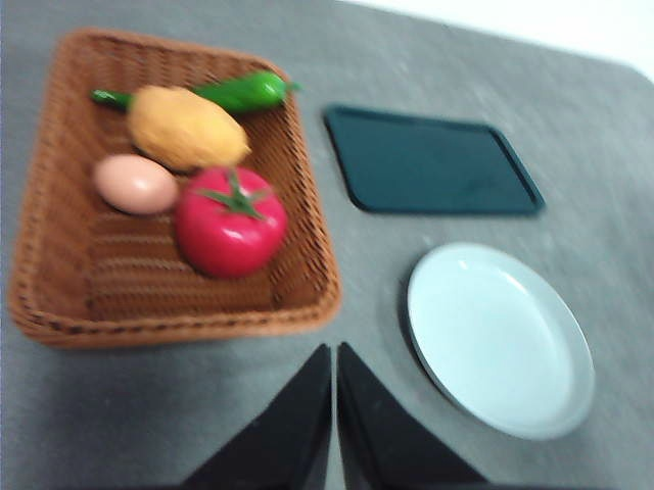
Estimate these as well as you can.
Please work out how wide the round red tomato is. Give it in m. 0.077 m
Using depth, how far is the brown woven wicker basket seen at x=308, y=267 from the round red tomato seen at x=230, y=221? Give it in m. 0.070 m
